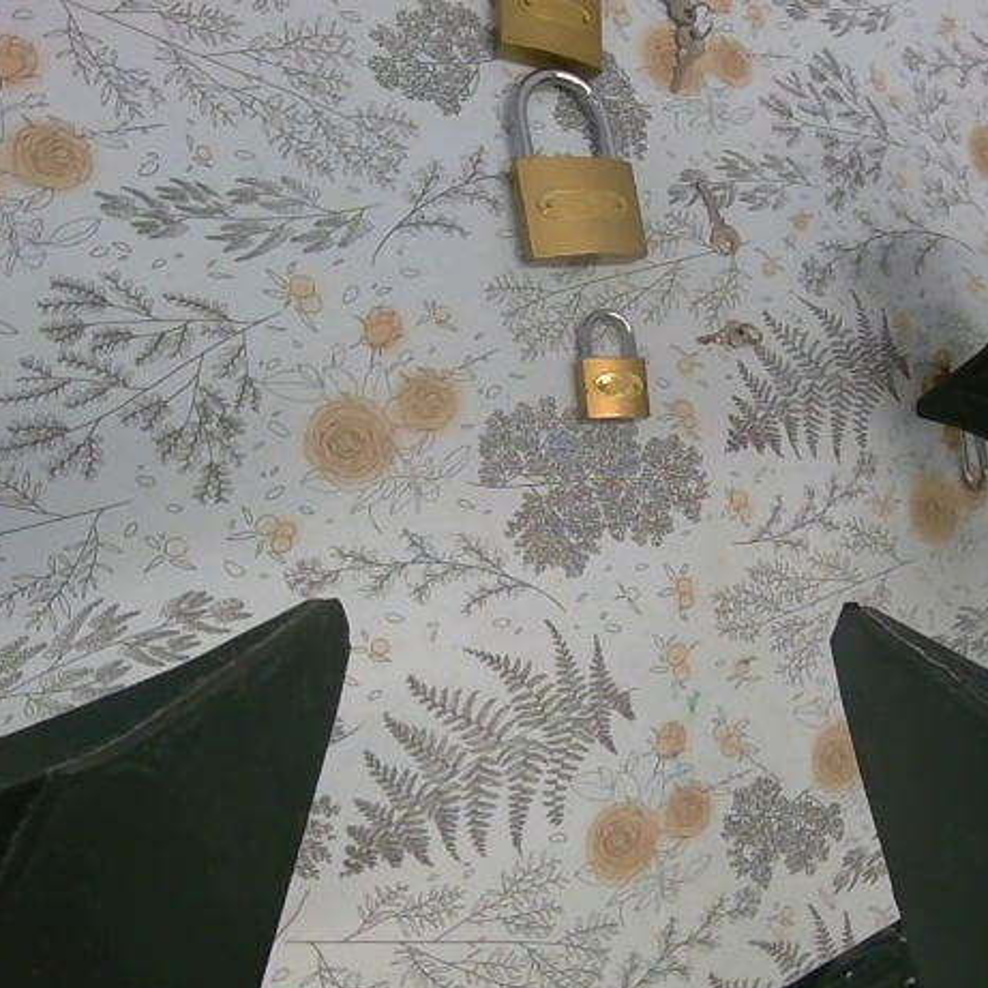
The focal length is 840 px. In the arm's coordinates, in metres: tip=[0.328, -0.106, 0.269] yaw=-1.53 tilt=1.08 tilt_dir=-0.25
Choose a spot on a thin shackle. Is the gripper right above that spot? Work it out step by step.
Thin shackle: at (551, 76)
Going straight down, the gripper lands at: (329, 630)
Offset right in the image ≈ 0.093 m
Offset up in the image ≈ 0.282 m
Image right, in the arm's axes = (cos(yaw), sin(yaw)) = (cos(-1.53), sin(-1.53)) = (0.041, -0.999)
Image up, in the arm's axes = (-sin(yaw), cos(yaw)) = (0.999, 0.041)
Move = offset right · image right + offset up · image up = 0.093 · (0.041, -0.999) + 0.282 · (0.999, 0.041) = (0.286, -0.081) m
Goal = tip + move = (0.328, -0.106) + (0.286, -0.081) = (0.614, -0.187) m
Distance to move = √(0.286² + (-0.081)²) = 0.297 m
Lined up (within 0.02 m)? 0.297 ≥ 0.02, so no
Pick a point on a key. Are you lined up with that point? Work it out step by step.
Key: at (727, 241)
Going straight down, the gripper lands at: (329, 630)
Offset right in the image ≈ 0.207 m
Offset up in the image ≈ 0.222 m
Image right, in the arm's axes = (cos(yaw), sin(yaw)) = (cos(-1.53), sin(-1.53)) = (0.041, -0.999)
Image up, in the arm's axes = (-sin(yaw), cos(yaw)) = (0.999, 0.041)
Move = offset right · image right + offset up · image up = 0.207 · (0.041, -0.999) + 0.222 · (0.999, 0.041) = (0.230, -0.198) m
Goal = tip + move = (0.328, -0.106) + (0.230, -0.198) = (0.558, -0.304) m
Distance to move = √(0.230² + (-0.198)²) = 0.303 m
Lined up (within 0.02 m)? 0.303 ≥ 0.02, so no
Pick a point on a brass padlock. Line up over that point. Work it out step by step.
Brass padlock: at (545, 33)
Going straight down, the gripper lands at: (329, 630)
Offset right in the image ≈ 0.085 m
Offset up in the image ≈ 0.298 m
Image right, in the arm's axes = (cos(yaw), sin(yaw)) = (cos(-1.53), sin(-1.53)) = (0.041, -0.999)
Image up, in the arm's axes = (-sin(yaw), cos(yaw)) = (0.999, 0.041)
Move = offset right · image right + offset up · image up = 0.085 · (0.041, -0.999) + 0.298 · (0.999, 0.041) = (0.301, -0.073) m
Goal = tip + move = (0.328, -0.106) + (0.301, -0.073) = (0.629, -0.179) m
Distance to move = √(0.301² + (-0.073)²) = 0.310 m
Lined up already (within 0.02 m)? 0.310 ≥ 0.02, so no
